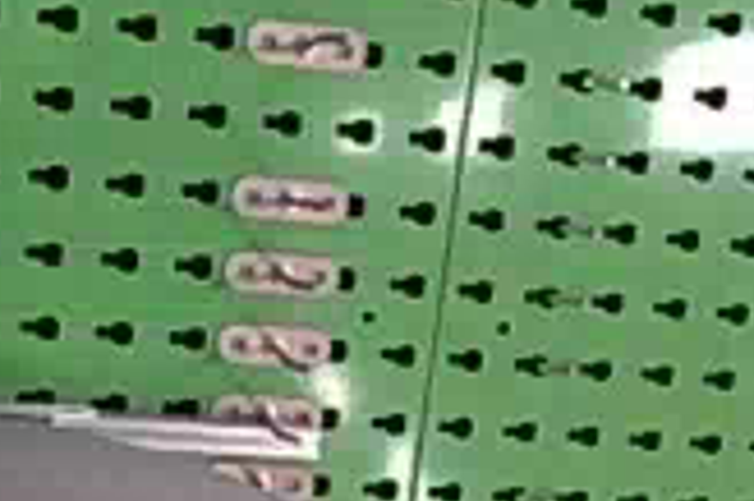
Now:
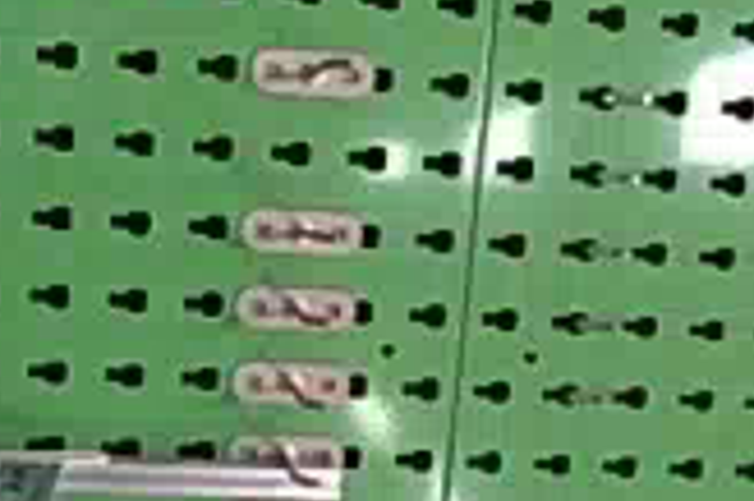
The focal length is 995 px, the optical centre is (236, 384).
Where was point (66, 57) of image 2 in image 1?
[67, 20]
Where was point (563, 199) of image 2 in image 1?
[540, 178]
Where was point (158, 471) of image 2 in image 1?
[143, 426]
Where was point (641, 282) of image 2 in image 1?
[610, 260]
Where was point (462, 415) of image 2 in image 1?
[436, 382]
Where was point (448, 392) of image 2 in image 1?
[424, 359]
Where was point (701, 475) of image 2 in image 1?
[658, 446]
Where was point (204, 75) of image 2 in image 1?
[201, 43]
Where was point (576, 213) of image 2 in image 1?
[552, 192]
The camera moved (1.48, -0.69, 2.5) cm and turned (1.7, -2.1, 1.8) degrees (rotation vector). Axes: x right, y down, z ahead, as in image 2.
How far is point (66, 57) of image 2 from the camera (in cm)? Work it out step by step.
Same point in image 1: (67, 20)
Lens distortion: small
Corrected for the turn = (67, 20) rotated by (-1.7, 2.1, -1.8) degrees = (95, 60)
Shift in x = 95 - 66 = 29 px
Pixels from centre = 95 - 236 = -141 px
Depth = (focal length * move right - pixels from centre * move ahead) / shift = (995 * 1.48 - (-141) * 2.5) / 29 = (1472.6 - (-352.5)) / 29 = 1825.1 / 29 = 62.9 cm
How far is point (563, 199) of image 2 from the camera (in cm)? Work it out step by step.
Same point in image 1: (540, 178)
Lens distortion: small
Corrected for the turn = (540, 178) rotated by (-1.7, 2.1, -1.8) degrees = (572, 196)
Shift in x = 572 - 563 = 9 px, too small to triangulate
Estimated depth: about 65.7 cm
